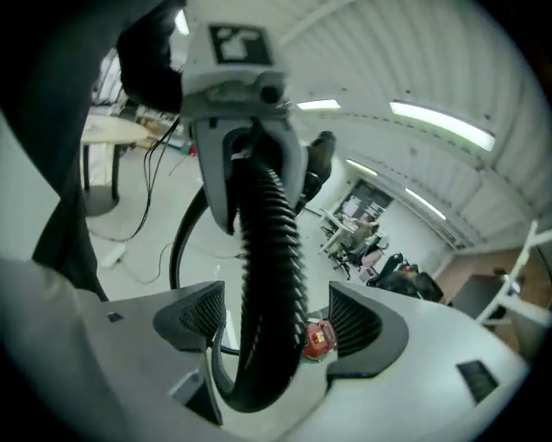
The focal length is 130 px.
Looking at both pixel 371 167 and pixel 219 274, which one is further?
pixel 371 167

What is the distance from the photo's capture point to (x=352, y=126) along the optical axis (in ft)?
8.357

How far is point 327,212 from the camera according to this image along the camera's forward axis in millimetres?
2666

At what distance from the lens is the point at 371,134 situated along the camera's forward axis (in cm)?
230.9

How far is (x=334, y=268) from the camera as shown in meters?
2.467

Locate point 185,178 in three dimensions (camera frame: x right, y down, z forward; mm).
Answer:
(-1565, -715, 2021)

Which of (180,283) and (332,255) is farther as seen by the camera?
(332,255)

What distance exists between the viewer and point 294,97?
2.681m

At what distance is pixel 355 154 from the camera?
4.004m

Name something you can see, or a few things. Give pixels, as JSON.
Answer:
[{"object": "small red vacuum cleaner", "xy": [317, 338]}]

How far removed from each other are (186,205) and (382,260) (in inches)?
230.39

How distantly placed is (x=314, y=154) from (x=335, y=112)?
2.798 m

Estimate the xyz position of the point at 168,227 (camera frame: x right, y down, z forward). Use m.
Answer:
(-1.057, 0.091, 1.106)

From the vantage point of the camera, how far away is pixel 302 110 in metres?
3.071

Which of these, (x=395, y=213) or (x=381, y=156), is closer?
(x=381, y=156)

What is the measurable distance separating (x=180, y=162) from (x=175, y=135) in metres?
1.189

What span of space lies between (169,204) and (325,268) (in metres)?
2.687

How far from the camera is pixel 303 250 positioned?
2.387 m
